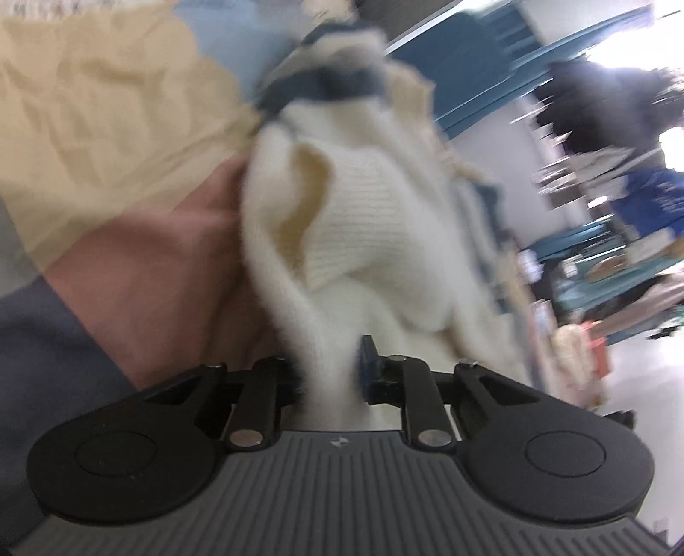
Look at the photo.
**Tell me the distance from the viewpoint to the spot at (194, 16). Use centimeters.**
20.1

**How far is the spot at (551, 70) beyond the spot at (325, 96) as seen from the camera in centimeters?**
94.3

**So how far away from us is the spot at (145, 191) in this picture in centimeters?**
12.2

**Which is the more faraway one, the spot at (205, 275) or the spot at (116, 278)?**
spot at (205, 275)

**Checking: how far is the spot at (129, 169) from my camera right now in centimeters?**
12.7

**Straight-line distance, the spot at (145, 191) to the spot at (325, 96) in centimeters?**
17.3

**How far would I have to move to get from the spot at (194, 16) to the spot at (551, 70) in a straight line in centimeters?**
176.8

